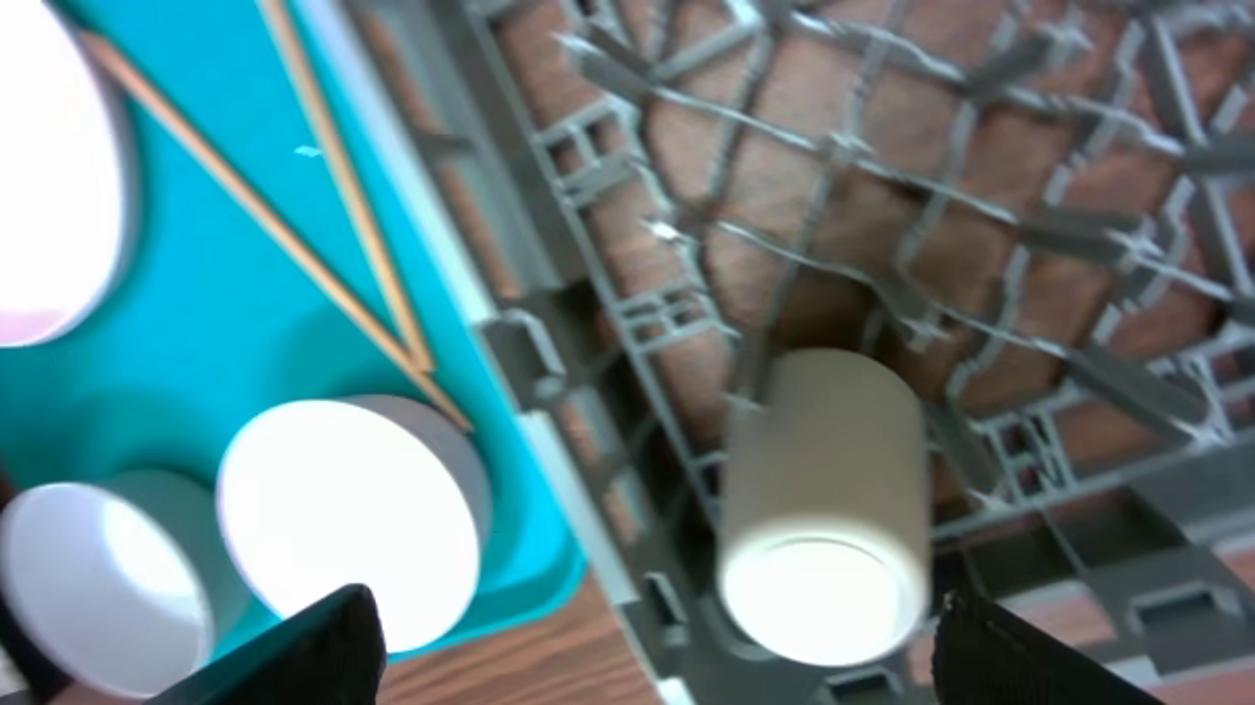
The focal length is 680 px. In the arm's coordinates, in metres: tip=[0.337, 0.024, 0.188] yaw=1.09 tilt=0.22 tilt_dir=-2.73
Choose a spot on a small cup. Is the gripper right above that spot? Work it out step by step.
Small cup: pixel (825, 481)
Spot straight below the gripper: (725, 379)
Offset right in the picture: about 0.030 m
Offset up in the picture: about -0.021 m
Picture right, in the arm's axes = (cos(yaw), sin(yaw)) = (cos(1.09), sin(1.09)) = (0.462, 0.887)
Picture up, in the arm's axes = (-sin(yaw), cos(yaw)) = (-0.887, 0.462)
Move = offset right * picture right + offset up * picture up = 0.030 * (0.462, 0.887) + (-0.021) * (-0.887, 0.462) = (0.032, 0.017) m
Goal = tip + move = (0.337, 0.024) + (0.032, 0.017) = (0.369, 0.041) m
Distance to move = sqrt(0.032^2 + 0.017^2) = 0.036 m
Lined up (within 0.02 m)? 0.036 >= 0.02, so no
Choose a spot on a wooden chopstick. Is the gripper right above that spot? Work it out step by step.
Wooden chopstick: pixel (108, 55)
Spot straight below the gripper: (725, 379)
Offset right in the picture: about -0.279 m
Offset up in the picture: about 0.109 m
Picture right, in the arm's axes = (cos(yaw), sin(yaw)) = (cos(1.09), sin(1.09)) = (0.462, 0.887)
Picture up, in the arm's axes = (-sin(yaw), cos(yaw)) = (-0.887, 0.462)
Move = offset right * picture right + offset up * picture up = -0.279 * (0.462, 0.887) + 0.109 * (-0.887, 0.462) = (-0.226, -0.197) m
Goal = tip + move = (0.337, 0.024) + (-0.226, -0.197) = (0.111, -0.173) m
Distance to move = sqrt((-0.226)^2 + (-0.197)^2) = 0.300 m
Lined up (within 0.02 m)? 0.300 >= 0.02, so no
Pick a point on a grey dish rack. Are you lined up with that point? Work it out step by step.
Grey dish rack: pixel (1119, 533)
Spot straight below the gripper: (725, 379)
Offset right in the picture: about 0.134 m
Offset up in the picture: about -0.059 m
Picture right, in the arm's axes = (cos(yaw), sin(yaw)) = (cos(1.09), sin(1.09)) = (0.462, 0.887)
Picture up, in the arm's axes = (-sin(yaw), cos(yaw)) = (-0.887, 0.462)
Move = offset right * picture right + offset up * picture up = 0.134 * (0.462, 0.887) + (-0.059) * (-0.887, 0.462) = (0.114, 0.092) m
Goal = tip + move = (0.337, 0.024) + (0.114, 0.092) = (0.451, 0.116) m
Distance to move = sqrt(0.114^2 + 0.092^2) = 0.146 m
Lined up (within 0.02 m)? 0.146 >= 0.02, so no
